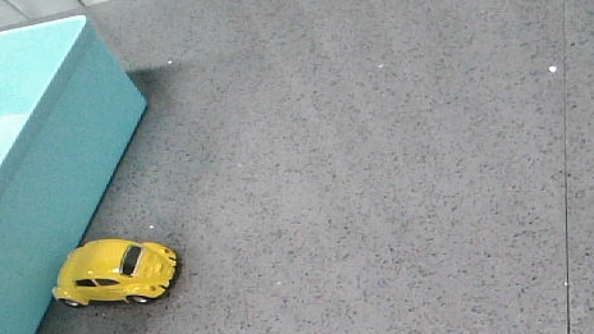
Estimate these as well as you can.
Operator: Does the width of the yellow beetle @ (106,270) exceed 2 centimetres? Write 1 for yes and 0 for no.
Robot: 1
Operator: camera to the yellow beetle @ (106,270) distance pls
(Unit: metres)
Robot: 0.471 metres
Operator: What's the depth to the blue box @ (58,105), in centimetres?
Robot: 52.8 centimetres
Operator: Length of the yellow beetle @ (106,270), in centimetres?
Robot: 9.3 centimetres
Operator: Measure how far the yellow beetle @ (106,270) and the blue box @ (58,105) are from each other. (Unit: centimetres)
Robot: 15.9 centimetres
